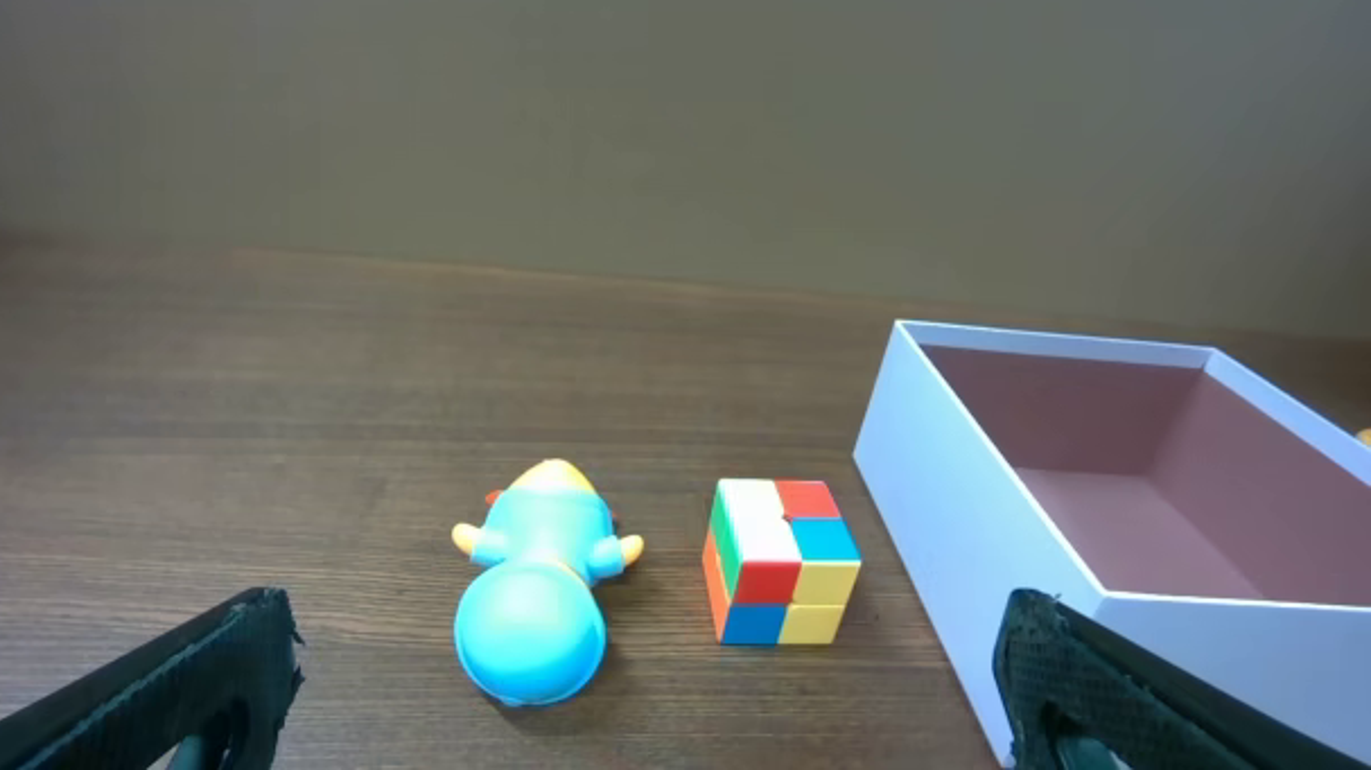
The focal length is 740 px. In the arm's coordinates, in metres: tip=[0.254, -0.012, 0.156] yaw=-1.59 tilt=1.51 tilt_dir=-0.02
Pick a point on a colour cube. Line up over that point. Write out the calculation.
Colour cube: pixel (780, 554)
Spot straight below the gripper: below the image
Offset right in the image ≈ 0.064 m
Offset up in the image ≈ 0.143 m
Image right, in the arm's axes = (cos(yaw), sin(yaw)) = (cos(-1.59), sin(-1.59)) = (-0.019, -1.000)
Image up, in the arm's axes = (-sin(yaw), cos(yaw)) = (1.000, -0.019)
Move = offset right × image right + offset up × image up = 0.064 × (-0.019, -1.000) + 0.143 × (1.000, -0.019) = (0.142, -0.067) m
Target = tip + move = (0.254, -0.012) + (0.142, -0.067) = (0.396, -0.079) m
Distance to move = √(0.142² + (-0.067)²) = 0.157 m
Lined up already (within 0.02 m)? 0.157 ≥ 0.02, so no
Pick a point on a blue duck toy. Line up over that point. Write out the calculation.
Blue duck toy: pixel (529, 633)
Spot straight below the gripper: below the image
Offset right in the image ≈ -0.026 m
Offset up in the image ≈ 0.104 m
Image right, in the arm's axes = (cos(yaw), sin(yaw)) = (cos(-1.59), sin(-1.59)) = (-0.019, -1.000)
Image up, in the arm's axes = (-sin(yaw), cos(yaw)) = (1.000, -0.019)
Move = offset right × image right + offset up × image up = -0.026 × (-0.019, -1.000) + 0.104 × (1.000, -0.019) = (0.104, 0.024) m
Target = tip + move = (0.254, -0.012) + (0.104, 0.024) = (0.358, 0.012) m
Distance to move = √(0.104² + 0.024²) = 0.107 m
Lined up already (within 0.02 m)? 0.107 ≥ 0.02, so no
